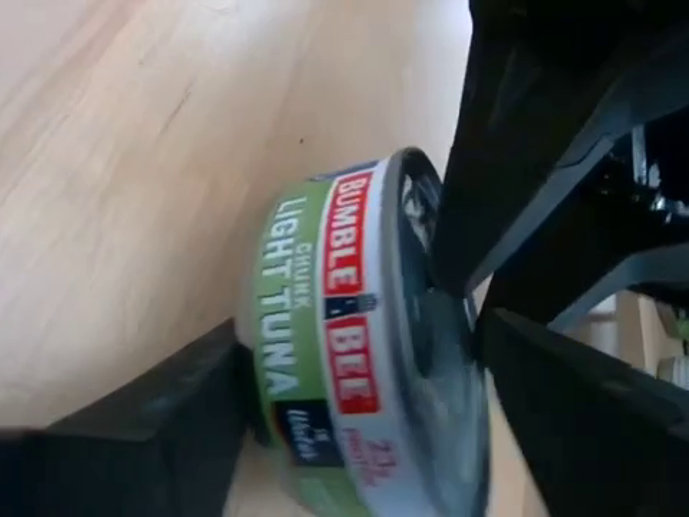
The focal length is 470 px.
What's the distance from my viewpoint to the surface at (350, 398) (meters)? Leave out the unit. 0.082
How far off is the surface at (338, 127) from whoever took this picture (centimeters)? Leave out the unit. 14.8
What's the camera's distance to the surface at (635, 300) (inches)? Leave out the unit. 10.4
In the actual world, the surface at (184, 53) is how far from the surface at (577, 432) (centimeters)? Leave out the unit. 11.0
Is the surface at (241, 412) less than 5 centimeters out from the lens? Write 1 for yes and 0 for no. 0
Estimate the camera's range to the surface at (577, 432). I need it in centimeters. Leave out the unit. 7.3
